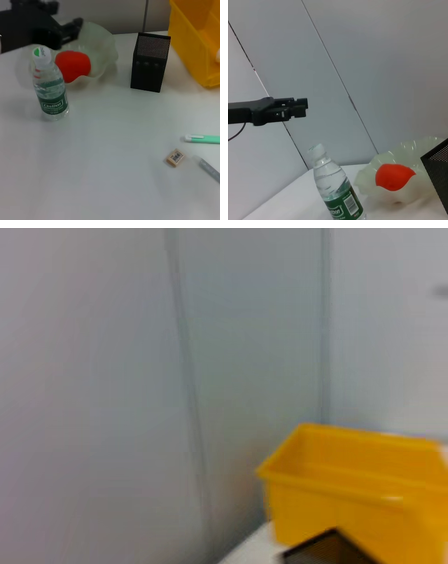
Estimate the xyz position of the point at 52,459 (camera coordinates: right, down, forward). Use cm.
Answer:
(-15.1, 5.7, 39.2)

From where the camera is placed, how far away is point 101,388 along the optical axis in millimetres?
418

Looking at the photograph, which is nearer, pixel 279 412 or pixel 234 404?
pixel 234 404

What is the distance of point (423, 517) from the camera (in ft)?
1.449

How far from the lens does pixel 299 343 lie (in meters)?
0.737

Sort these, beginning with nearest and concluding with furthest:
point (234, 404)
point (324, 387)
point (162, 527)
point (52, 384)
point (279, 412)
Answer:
point (52, 384) → point (162, 527) → point (234, 404) → point (279, 412) → point (324, 387)

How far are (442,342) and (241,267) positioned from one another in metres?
0.377

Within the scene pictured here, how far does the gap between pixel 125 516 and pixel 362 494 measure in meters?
0.260

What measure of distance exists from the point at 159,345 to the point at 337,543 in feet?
0.917

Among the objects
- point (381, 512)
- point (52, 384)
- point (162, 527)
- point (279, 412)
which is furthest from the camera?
point (279, 412)

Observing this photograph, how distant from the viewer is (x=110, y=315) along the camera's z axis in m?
0.415

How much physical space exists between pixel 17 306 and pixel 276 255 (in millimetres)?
406

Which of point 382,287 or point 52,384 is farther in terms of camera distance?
point 382,287

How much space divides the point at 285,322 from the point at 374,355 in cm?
20.8

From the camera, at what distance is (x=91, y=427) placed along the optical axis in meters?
0.417

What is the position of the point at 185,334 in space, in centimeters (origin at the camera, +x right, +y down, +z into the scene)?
(-3.9, -7.4, 50.0)

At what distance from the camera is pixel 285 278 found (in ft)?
2.188

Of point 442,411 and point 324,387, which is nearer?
point 442,411

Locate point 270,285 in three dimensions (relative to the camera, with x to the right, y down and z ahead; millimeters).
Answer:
(77, -166, 635)

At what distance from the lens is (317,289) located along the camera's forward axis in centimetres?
76.3

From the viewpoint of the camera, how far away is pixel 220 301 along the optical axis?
0.542 metres

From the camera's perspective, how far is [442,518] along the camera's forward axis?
0.544 metres

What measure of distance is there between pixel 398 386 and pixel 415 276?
19.8 cm
